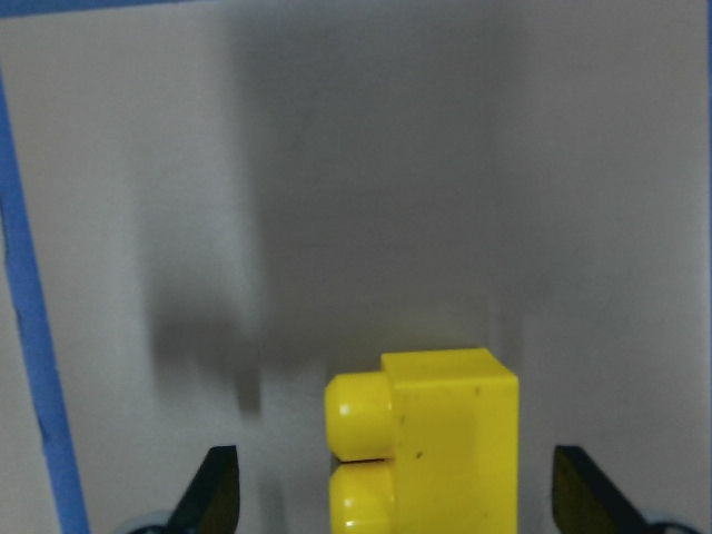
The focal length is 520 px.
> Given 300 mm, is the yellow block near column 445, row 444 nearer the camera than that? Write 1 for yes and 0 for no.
1
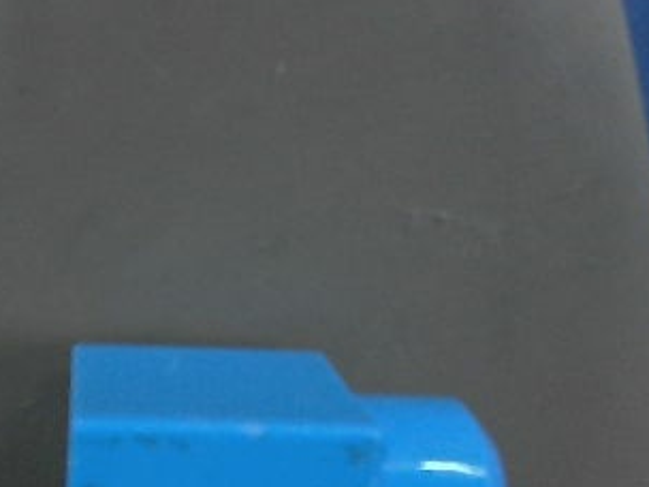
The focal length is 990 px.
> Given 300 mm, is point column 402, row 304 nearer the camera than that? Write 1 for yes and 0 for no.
1
